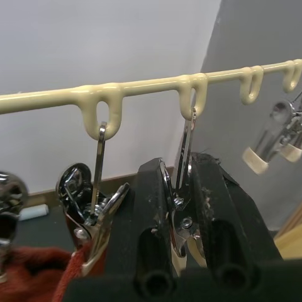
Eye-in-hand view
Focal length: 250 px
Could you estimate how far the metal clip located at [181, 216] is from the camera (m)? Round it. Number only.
0.09

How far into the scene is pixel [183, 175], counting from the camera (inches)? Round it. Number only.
4

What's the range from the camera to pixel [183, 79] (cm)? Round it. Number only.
10

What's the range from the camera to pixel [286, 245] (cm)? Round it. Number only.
38

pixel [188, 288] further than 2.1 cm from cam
Yes

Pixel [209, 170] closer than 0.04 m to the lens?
No

